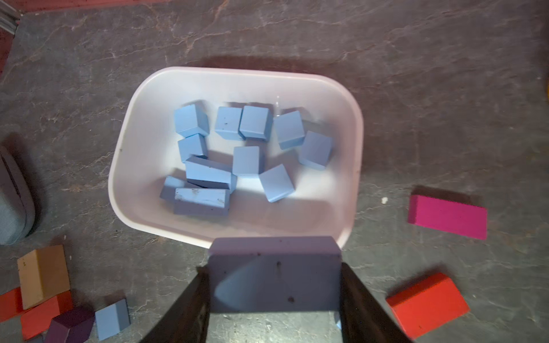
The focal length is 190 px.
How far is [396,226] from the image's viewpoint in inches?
8.16

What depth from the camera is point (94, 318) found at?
244mm

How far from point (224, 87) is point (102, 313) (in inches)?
11.36

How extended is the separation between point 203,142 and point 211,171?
46 millimetres

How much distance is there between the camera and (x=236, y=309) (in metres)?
0.087

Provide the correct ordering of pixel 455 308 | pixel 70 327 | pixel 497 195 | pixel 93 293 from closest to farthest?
pixel 455 308, pixel 497 195, pixel 70 327, pixel 93 293

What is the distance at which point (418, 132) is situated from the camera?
0.722 ft

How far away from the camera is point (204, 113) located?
0.258m

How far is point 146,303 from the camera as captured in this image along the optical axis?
237 millimetres

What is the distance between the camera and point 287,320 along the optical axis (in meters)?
0.209

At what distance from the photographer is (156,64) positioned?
0.300m

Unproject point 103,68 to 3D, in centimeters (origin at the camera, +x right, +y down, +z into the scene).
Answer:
(-27.8, -15.4, 31.8)

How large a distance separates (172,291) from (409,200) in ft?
0.960

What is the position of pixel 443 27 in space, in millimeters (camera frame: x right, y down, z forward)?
(212, -161, 236)

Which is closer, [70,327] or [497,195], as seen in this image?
[497,195]

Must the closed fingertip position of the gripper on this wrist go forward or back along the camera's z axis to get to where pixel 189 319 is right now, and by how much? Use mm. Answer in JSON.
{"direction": "back", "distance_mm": 25}

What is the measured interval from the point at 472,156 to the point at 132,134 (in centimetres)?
37.4

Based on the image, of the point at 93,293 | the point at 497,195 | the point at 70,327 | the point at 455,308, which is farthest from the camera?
the point at 93,293

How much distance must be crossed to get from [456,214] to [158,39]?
1.470 ft

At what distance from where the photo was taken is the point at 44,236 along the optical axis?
279mm

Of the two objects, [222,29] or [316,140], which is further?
[222,29]

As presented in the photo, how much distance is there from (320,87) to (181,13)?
280 millimetres

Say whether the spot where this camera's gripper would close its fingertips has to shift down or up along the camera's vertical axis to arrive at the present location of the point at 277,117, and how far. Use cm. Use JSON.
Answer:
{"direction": "up", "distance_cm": 10.3}

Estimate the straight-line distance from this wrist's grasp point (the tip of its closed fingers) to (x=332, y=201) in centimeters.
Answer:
12.9

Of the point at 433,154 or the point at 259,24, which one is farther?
the point at 259,24

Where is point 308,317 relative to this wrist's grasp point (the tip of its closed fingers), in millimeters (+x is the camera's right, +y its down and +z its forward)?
(40, 98, 111)

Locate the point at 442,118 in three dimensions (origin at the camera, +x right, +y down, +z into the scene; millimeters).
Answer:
(194, -53, 218)
